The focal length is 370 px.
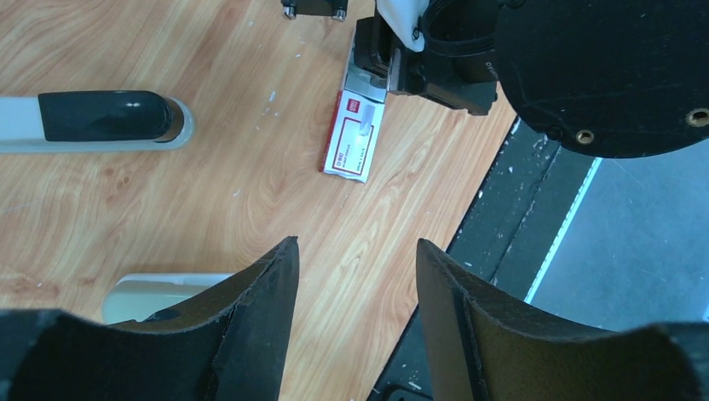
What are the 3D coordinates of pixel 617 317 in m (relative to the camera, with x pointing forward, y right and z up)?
(0.457, 0.335, -0.150)

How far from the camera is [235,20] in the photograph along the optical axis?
0.270 m

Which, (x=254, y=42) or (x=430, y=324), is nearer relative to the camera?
(x=430, y=324)

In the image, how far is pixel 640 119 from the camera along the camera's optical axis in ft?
0.260

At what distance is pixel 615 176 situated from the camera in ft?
1.397

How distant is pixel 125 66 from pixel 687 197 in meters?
0.645

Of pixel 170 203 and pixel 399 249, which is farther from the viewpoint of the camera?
pixel 399 249

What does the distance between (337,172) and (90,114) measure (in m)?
0.164

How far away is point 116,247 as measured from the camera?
26.1cm

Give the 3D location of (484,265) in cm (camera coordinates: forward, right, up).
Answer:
(37.5, 13.4, -6.7)

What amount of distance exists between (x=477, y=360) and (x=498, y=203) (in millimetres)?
326

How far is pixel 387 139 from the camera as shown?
1.062ft

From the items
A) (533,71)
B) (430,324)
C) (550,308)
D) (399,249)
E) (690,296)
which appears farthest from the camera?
(690,296)

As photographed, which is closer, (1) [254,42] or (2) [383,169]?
(1) [254,42]

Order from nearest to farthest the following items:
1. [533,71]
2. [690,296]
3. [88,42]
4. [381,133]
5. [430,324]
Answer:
[533,71] < [430,324] < [88,42] < [381,133] < [690,296]

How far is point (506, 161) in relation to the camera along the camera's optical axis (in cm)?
37.1

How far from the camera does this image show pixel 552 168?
1.277 ft

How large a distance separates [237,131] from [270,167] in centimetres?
3.6

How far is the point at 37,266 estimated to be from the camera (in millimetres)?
246

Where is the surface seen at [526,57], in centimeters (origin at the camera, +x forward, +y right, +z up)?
(8.9, 4.2, 3.5)

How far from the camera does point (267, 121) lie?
286 millimetres

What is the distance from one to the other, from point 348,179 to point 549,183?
22.7 cm

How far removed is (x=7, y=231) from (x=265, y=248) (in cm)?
16.5
